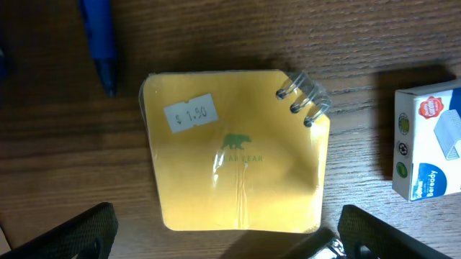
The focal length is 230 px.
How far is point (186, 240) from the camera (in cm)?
14.1
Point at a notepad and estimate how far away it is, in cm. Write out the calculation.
Pixel: (239, 153)
Endpoints: (151, 151), (326, 151)
Apparent size = 326 - 151 = 175 px
Real size: about 7.9 cm
Depth = focal length * real size / apparent size = 230 * 7.9 / 175 = 10.4 cm
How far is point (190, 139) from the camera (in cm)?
10.5
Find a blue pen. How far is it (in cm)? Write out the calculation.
Pixel: (99, 26)
Endpoints: (90, 49), (115, 46)
Apparent size = sqrt((115 - 90)^2 + (49 - 46)^2) = 25 px
Real size: about 1.0 cm
Depth = focal length * real size / apparent size = 230 * 1.0 / 25 = 9.2 cm
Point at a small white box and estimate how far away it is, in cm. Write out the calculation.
Pixel: (426, 175)
Endpoints: (426, 85), (426, 197)
Apparent size = 197 - 85 = 112 px
Real size: about 5.1 cm
Depth = focal length * real size / apparent size = 230 * 5.1 / 112 = 10.5 cm
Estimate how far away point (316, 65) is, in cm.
10.8
